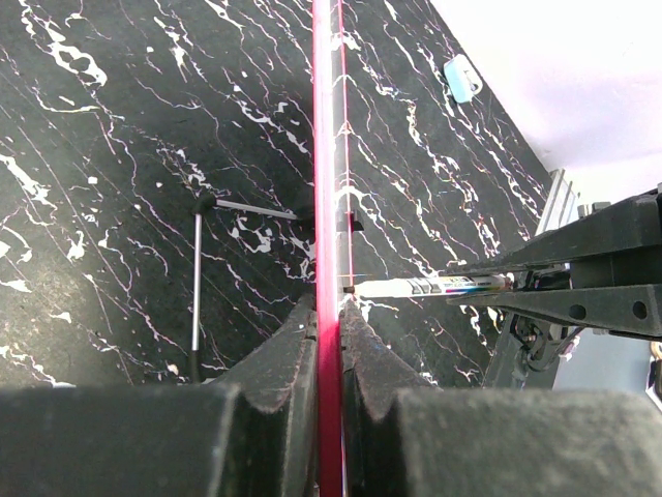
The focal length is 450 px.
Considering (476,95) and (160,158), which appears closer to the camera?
(160,158)

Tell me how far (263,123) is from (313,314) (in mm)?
354

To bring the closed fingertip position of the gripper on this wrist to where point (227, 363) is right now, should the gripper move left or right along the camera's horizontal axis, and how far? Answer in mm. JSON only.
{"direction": "left", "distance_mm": 82}

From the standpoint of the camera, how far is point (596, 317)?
0.692 feet

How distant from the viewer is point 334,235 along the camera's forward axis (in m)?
0.14

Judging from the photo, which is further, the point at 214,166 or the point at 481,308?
the point at 481,308

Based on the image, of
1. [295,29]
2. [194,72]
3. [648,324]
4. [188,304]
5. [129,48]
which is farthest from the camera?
[295,29]

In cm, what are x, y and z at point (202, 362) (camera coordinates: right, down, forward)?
(-10.0, 8.9, 34.7)

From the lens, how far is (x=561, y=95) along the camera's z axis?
72.4 cm

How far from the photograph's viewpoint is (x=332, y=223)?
136 mm

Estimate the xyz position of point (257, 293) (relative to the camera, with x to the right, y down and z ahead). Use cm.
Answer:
(-6.4, 3.9, 39.0)

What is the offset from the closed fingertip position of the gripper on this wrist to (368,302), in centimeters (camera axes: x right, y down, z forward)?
(4.0, 3.7, 31.5)

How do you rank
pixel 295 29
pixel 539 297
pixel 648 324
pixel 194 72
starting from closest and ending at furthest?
1. pixel 648 324
2. pixel 539 297
3. pixel 194 72
4. pixel 295 29

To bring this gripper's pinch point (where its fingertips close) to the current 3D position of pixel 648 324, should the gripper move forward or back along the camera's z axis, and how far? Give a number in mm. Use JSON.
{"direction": "forward", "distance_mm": 37}

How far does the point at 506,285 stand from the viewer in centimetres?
27.0

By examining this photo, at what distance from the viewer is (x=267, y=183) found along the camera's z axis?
0.43m

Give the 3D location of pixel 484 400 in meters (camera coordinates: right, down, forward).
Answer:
(0.012, 0.012, 0.034)

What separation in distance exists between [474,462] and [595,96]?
0.83 m

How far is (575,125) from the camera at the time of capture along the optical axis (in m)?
0.75

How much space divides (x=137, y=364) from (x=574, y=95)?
2.435 feet

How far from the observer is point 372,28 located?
59.1cm

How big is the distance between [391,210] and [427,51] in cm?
29.0

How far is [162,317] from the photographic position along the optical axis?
0.34 metres

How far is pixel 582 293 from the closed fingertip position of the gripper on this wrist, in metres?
0.14

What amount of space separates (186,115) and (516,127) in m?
0.59

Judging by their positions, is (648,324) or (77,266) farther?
(77,266)

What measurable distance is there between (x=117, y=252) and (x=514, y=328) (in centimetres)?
50.3
